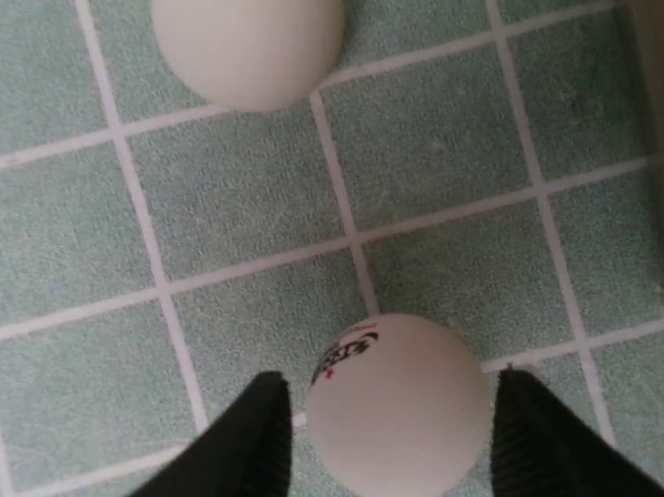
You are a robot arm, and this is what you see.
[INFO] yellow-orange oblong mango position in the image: Not in view.
[INFO] plain ball position in the image: (248,27)
[INFO] depth reading for the spot at (101,363): 17.7 centimeters.
[INFO] 3D distance between the spot at (643,214) and the spot at (584,33): 4.8 centimeters.
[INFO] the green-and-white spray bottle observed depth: Green-and-white spray bottle not found.
